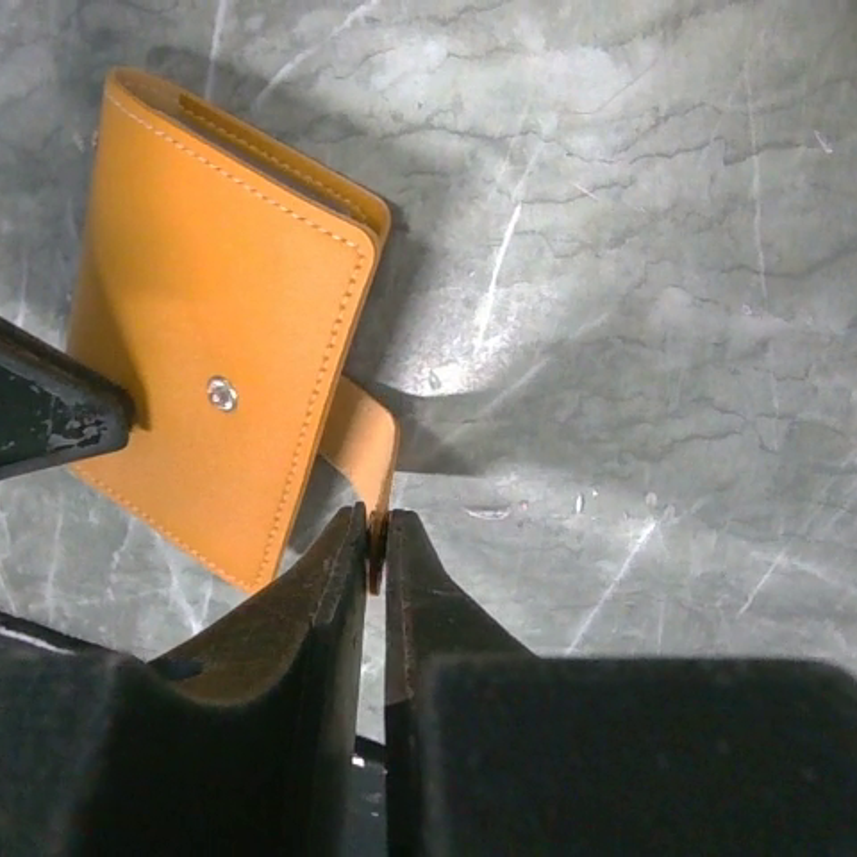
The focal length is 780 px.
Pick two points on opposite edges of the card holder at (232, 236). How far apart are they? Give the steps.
True span ~ 10.4 cm
Edges: (207, 566), (269, 138)
Span in the image = sqrt((269 - 207)**2 + (566 - 138)**2) = 432 px
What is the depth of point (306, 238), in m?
0.149
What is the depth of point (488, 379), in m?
0.166
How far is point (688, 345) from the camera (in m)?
0.145
